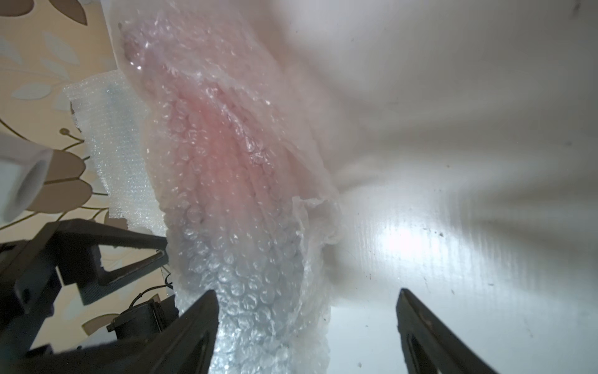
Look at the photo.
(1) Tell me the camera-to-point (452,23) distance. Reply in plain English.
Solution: The camera is 9.8 centimeters from point (452,23).
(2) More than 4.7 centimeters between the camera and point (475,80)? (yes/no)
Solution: yes
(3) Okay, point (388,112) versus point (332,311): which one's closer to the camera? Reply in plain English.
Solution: Point (388,112), it seems.
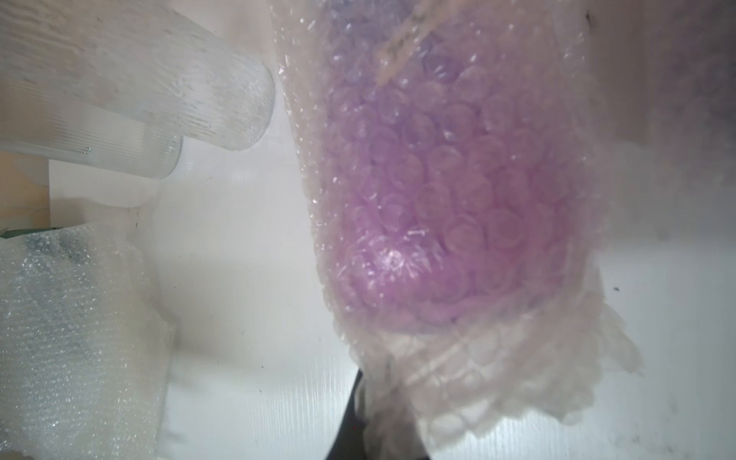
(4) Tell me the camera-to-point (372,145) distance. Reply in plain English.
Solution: The camera is 7.8 centimeters from point (372,145).
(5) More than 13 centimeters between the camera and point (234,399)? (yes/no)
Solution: yes
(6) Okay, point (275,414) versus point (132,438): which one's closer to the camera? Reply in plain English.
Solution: Point (275,414), it seems.
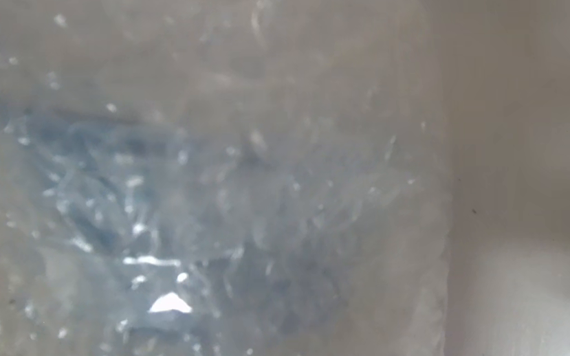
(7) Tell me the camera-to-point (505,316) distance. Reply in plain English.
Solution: The camera is 12.2 centimeters from point (505,316).
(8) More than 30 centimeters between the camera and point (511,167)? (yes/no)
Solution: no
